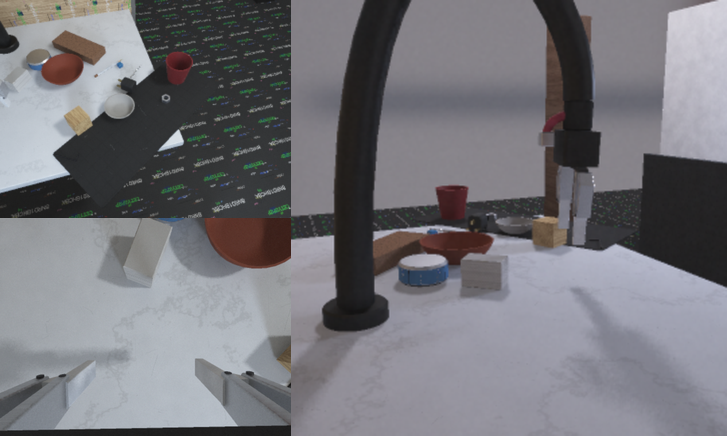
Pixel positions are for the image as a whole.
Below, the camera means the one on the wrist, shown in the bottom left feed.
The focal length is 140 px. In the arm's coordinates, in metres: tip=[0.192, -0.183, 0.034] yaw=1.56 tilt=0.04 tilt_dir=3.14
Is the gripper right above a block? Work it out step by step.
Block: at (146, 251)
Where the gripper would land: (145, 353)
Gap right in the picture ≈ 0.005 m
Gap up in the picture ≈ 0.137 m
Picture right, in the arm's axes = (cos(yaw), sin(yaw)) = (cos(1.56), sin(1.56)) = (0.011, 1.000)
Picture up, in the arm's axes = (-sin(yaw), cos(yaw)) = (-1.000, 0.011)
Move = gap right · picture right + gap up · picture up = 0.005 · (0.011, 1.000) + 0.137 · (-1.000, 0.011) = (-0.137, 0.007) m
New position = tip + move = (0.192, -0.183) + (-0.137, 0.007) = (0.055, -0.176) m
Distance to move = √((-0.137)² + 0.007²) = 0.137 m
Lined up (within 0.02 m)? 0.137 ≥ 0.02, so no
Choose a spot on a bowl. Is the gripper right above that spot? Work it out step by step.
Bowl: at (251, 240)
Where the gripper would land: (145, 353)
Gap right in the picture ≈ 0.168 m
Gap up in the picture ≈ 0.176 m
Picture right, in the arm's axes = (cos(yaw), sin(yaw)) = (cos(1.56), sin(1.56)) = (0.011, 1.000)
Picture up, in the arm's axes = (-sin(yaw), cos(yaw)) = (-1.000, 0.011)
Move = gap right · picture right + gap up · picture up = 0.168 · (0.011, 1.000) + 0.176 · (-1.000, 0.011) = (-0.174, 0.170) m
New position = tip + move = (0.192, -0.183) + (-0.174, 0.170) = (0.018, -0.013) m
Distance to move = √((-0.174)² + 0.170²) = 0.243 m
Lined up (within 0.02 m)? 0.243 ≥ 0.02, so no
